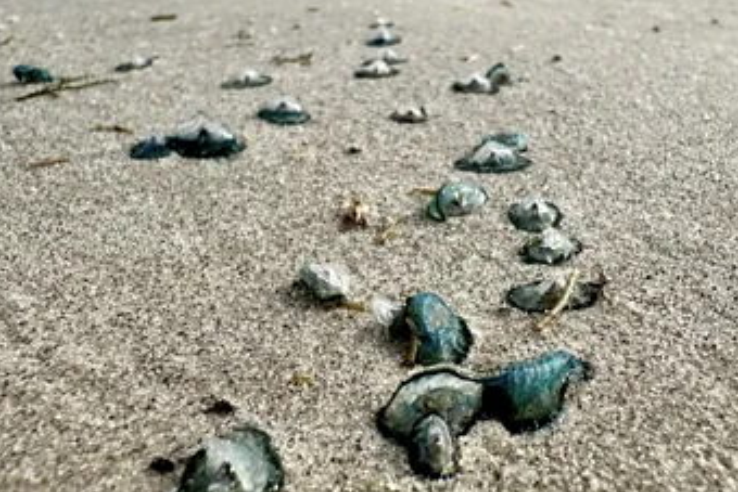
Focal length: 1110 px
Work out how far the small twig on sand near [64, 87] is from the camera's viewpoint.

roughly 100.4 cm

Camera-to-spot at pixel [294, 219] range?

roughly 71.6 cm

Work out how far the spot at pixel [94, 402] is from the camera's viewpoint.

roughly 52.8 cm

